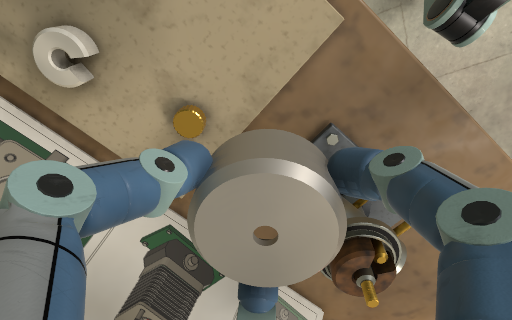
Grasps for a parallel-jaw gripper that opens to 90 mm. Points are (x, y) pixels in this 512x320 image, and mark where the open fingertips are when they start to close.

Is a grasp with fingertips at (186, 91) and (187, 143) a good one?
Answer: Yes

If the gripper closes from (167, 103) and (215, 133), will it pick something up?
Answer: Yes

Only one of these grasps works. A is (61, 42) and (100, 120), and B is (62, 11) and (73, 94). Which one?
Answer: B

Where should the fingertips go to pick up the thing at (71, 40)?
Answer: [[46, 12], [90, 95]]

